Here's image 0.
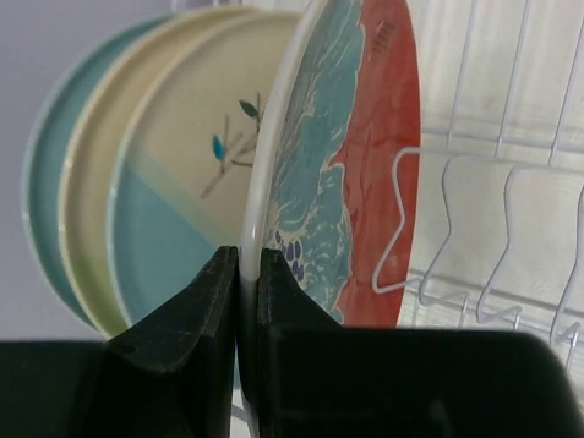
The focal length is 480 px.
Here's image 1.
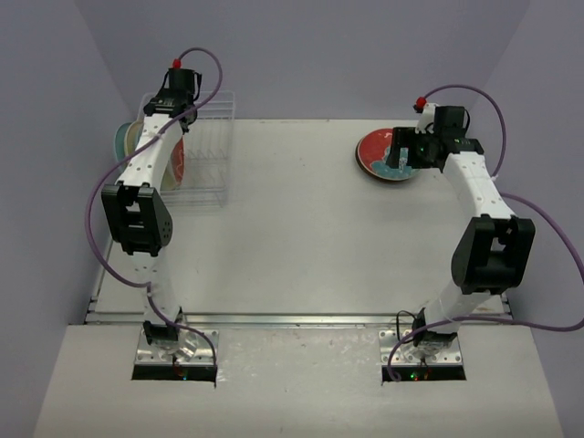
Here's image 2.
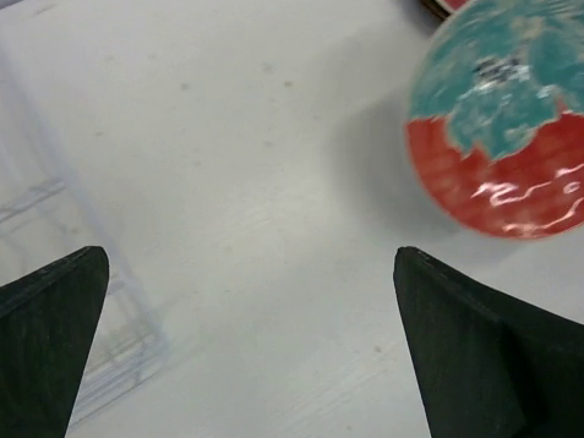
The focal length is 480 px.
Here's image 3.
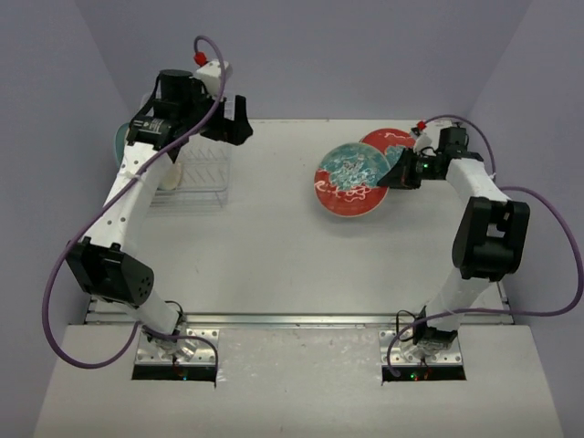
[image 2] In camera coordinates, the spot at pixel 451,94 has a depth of 15.8 inches.
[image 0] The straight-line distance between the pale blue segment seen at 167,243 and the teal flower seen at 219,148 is 2.1 inches.
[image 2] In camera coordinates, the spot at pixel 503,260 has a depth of 20.3 inches.
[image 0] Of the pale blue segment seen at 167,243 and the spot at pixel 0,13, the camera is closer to the pale blue segment seen at 167,243.
